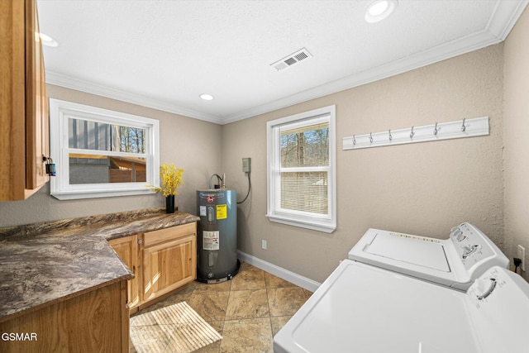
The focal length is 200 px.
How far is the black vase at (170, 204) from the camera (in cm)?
258.2
